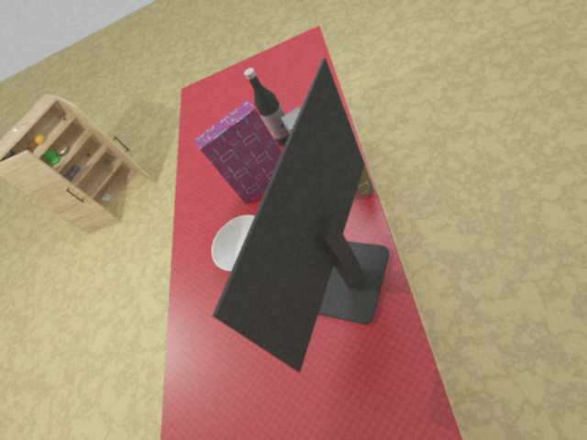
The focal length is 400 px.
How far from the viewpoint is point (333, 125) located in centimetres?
87.4

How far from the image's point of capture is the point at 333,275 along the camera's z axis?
1083 mm

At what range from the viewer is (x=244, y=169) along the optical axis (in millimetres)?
1264

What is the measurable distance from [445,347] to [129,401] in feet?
5.150

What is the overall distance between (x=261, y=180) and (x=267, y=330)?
0.703m

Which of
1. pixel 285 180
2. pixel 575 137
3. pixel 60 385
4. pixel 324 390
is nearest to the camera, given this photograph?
pixel 285 180

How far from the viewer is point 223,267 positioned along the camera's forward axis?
120.7cm

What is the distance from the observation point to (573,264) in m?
1.630

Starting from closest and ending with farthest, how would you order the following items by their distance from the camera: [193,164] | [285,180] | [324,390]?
[285,180]
[324,390]
[193,164]

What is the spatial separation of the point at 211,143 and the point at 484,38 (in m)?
2.152

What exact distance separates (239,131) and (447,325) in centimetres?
118.0

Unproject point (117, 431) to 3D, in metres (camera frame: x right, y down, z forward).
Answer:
(-0.871, 1.048, 1.999)

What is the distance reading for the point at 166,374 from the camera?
112.5 centimetres

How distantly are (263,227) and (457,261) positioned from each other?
4.601 ft

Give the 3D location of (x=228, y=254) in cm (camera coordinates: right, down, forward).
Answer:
(-20.2, 10.8, 126.2)

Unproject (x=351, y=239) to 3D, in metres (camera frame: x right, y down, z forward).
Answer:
(0.164, 0.055, 1.133)

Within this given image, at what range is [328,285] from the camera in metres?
1.072

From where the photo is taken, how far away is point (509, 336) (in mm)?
1578

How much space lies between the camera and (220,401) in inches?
40.27

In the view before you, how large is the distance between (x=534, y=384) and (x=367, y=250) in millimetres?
934

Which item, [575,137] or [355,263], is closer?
[355,263]

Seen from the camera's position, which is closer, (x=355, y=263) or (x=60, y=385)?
(x=355, y=263)
